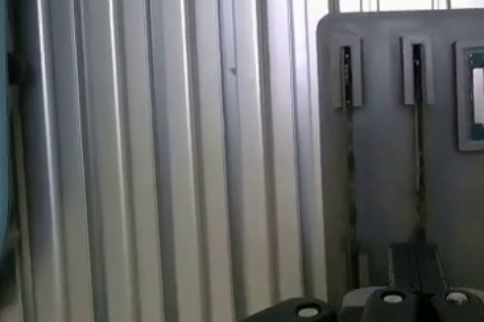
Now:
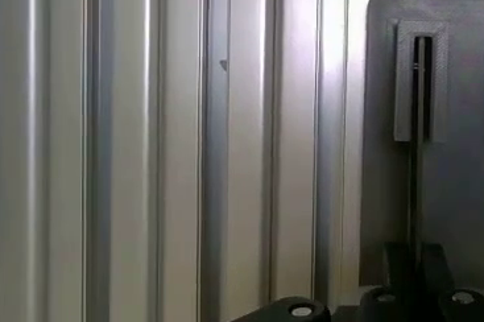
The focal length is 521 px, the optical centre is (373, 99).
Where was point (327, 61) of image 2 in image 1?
[298, 70]
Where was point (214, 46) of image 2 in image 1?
[226, 59]
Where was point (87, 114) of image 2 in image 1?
[152, 107]
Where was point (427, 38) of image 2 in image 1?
[347, 47]
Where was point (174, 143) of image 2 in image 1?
[206, 121]
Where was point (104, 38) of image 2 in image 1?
[159, 60]
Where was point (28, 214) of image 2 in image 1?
[120, 171]
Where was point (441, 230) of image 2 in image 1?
[371, 162]
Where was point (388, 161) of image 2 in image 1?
[336, 122]
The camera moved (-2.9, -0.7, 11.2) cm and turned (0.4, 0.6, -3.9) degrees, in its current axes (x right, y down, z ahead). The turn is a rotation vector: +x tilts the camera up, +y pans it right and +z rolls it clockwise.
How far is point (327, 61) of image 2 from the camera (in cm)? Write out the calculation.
In image 1: (298, 70)
Lens distortion: small
With the camera's turn undone = (298, 70) rotated by (-0.4, -0.6, 3.9) degrees = (294, 68)
Disparity in x = 294 - 327 = -33 px
Pixels from centre = 294 - 373 = -79 px
Depth = (focal length * move right - pixels from centre * move ahead) / disparity = (521 * (-2.9) - (-79) * 11.2) / (-33) = (-1510.9 - (-884.8)) / (-33) = -626.1 / (-33) = 19.0 cm
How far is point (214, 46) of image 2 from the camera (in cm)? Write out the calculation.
In image 1: (226, 59)
Lens distortion: small
With the camera's turn undone = (226, 59) rotated by (-0.4, -0.6, 3.9) degrees = (223, 52)
Disparity in x = 223 - 214 = 9 px, too small to triangulate
Estimated depth ≈ 18.1 cm
